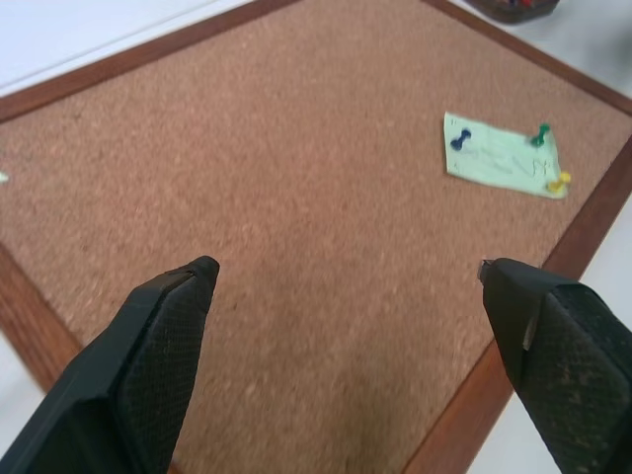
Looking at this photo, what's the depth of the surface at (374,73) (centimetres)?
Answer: 25.2 centimetres
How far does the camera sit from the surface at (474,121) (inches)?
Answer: 9.4 inches
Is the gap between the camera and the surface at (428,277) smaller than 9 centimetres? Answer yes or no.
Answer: No
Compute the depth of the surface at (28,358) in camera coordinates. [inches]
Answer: 5.5 inches
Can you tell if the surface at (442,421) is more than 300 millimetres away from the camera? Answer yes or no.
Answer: No
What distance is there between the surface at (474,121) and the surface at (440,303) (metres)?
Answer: 0.128 metres
